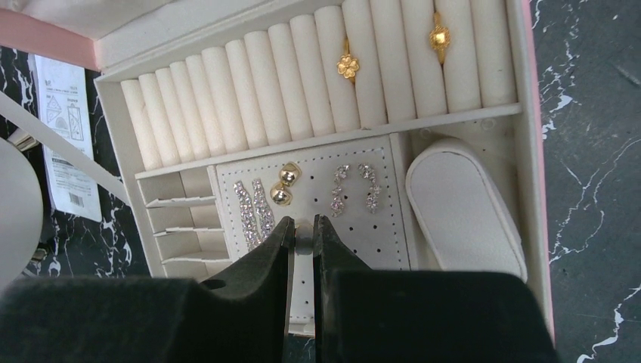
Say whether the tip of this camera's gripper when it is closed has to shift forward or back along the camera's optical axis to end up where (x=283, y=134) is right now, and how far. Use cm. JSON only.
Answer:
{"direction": "forward", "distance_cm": 2.6}

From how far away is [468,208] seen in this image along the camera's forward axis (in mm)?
132

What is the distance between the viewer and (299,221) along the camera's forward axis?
174mm

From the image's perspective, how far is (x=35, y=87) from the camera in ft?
1.153

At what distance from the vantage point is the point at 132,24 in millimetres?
183

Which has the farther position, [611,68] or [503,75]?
[611,68]

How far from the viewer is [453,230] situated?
0.136 m

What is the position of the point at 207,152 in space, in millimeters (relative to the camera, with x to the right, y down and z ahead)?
(-69, -20, 199)

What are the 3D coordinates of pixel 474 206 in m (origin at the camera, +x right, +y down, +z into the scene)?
(0.062, 0.009, 0.131)

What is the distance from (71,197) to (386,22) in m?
0.393

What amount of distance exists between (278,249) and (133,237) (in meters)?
0.315

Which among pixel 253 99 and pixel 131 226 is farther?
pixel 131 226

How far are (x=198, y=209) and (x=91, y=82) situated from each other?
0.657ft

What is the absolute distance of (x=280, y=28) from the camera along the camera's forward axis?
16.3 cm

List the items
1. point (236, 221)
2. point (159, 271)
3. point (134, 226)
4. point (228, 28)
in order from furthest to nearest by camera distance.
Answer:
point (134, 226), point (159, 271), point (236, 221), point (228, 28)

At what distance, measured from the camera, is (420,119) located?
0.139m

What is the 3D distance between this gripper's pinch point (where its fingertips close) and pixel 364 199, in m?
0.032

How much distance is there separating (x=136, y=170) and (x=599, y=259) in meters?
0.291

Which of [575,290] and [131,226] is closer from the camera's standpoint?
[575,290]

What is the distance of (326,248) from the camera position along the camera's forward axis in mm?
102

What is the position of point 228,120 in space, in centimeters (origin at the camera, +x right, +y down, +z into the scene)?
(-5.3, -3.6, 18.6)

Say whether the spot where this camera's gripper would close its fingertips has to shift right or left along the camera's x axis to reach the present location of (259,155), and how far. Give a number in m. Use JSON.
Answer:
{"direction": "left", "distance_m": 0.025}

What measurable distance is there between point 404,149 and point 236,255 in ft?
0.378

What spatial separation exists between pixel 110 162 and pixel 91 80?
0.267 feet

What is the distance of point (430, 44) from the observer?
0.139m

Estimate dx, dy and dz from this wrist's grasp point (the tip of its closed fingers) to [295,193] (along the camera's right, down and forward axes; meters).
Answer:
(-0.005, -0.013, 0.023)

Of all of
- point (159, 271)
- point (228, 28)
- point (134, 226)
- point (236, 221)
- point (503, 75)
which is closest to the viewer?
point (503, 75)
